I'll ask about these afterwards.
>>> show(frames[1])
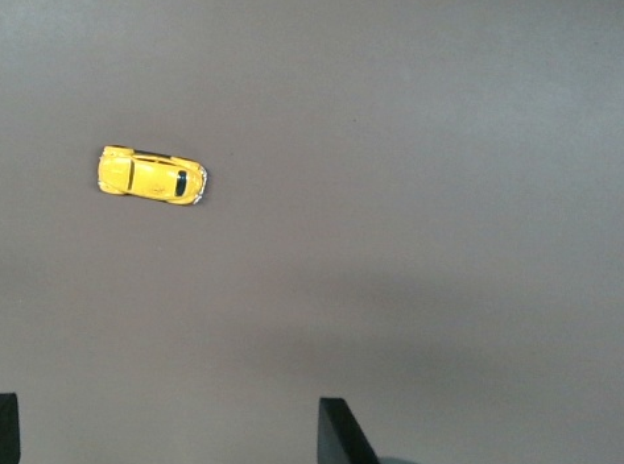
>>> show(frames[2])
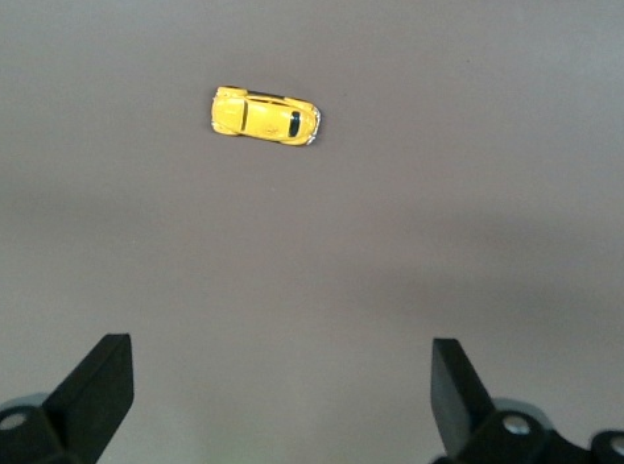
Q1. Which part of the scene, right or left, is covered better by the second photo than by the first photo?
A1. left

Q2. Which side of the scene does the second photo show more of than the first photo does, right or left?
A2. left

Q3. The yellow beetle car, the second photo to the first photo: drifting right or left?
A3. left

